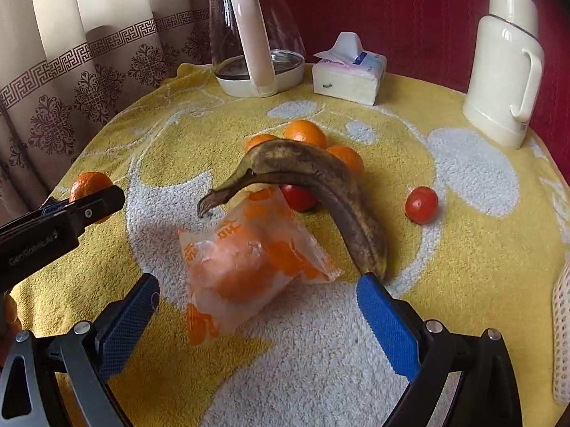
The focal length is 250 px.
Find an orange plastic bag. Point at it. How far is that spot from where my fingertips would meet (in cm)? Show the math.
Where the fingertips would meet: at (257, 275), depth: about 12.9 cm
Orange plastic bag: at (239, 265), depth: about 11.9 cm
Ahead = object depth - fingertip depth = 11.9 - 12.9 = -1.0 cm
Right of the fingertips: about -0.9 cm
Down from the fingertips: about -0.8 cm
Total distance = sqrt(ahead^2 + right^2 + down^2) = sqrt((-1.0)^2 + (-0.9)^2 + (-0.8)^2) = 1.6 cm
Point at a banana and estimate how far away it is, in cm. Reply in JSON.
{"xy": [279, 162], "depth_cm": 14.9}
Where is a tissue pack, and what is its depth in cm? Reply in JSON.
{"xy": [348, 72], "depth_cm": 27.8}
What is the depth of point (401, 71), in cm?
61.4
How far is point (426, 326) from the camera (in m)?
0.062
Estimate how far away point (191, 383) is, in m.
0.114
